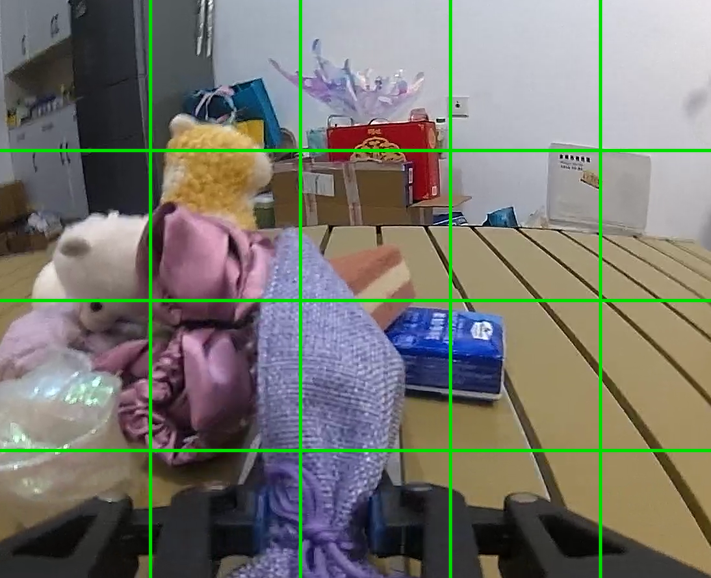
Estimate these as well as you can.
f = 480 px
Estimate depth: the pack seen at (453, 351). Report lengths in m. 0.217m
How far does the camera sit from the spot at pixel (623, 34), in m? 1.575m
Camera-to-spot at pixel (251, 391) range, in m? 0.187m
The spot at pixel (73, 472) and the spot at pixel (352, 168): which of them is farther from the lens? The spot at pixel (352, 168)
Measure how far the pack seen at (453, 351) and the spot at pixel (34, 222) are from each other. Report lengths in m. 3.263m
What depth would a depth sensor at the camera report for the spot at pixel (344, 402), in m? 0.116m
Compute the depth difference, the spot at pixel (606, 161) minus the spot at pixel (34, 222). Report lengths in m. -0.876m
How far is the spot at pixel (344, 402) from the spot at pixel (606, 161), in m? 2.035m
